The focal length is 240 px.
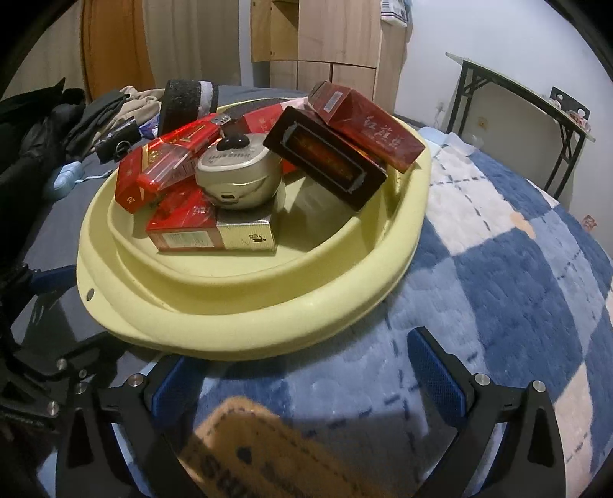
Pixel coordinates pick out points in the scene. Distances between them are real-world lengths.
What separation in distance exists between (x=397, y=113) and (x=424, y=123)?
234 millimetres

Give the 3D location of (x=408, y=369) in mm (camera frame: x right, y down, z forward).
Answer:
(55, 57, 112)

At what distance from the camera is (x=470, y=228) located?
0.16 meters

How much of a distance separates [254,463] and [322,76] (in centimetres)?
191.4

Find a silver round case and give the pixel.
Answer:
(238, 172)

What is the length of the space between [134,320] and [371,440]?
0.12m

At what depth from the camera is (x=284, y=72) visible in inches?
56.75

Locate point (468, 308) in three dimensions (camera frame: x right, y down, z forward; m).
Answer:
(0.102, 0.028, 0.123)

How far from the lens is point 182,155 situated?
13.1 cm

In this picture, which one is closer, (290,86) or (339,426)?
(339,426)

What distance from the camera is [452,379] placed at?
2.78 inches

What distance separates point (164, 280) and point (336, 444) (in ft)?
0.42

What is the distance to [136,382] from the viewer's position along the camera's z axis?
6.5 cm

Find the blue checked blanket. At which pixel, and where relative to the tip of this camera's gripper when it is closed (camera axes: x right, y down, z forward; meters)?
(498, 307), offset (0.129, -0.008, -0.009)

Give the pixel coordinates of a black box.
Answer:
(326, 157)

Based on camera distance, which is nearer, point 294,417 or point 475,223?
point 294,417

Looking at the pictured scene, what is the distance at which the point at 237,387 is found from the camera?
0.348 ft

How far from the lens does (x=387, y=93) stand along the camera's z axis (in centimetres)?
131.9

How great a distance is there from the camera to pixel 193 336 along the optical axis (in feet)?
0.25

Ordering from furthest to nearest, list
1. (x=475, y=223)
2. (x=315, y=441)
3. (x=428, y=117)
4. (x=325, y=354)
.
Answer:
(x=428, y=117) → (x=475, y=223) → (x=325, y=354) → (x=315, y=441)
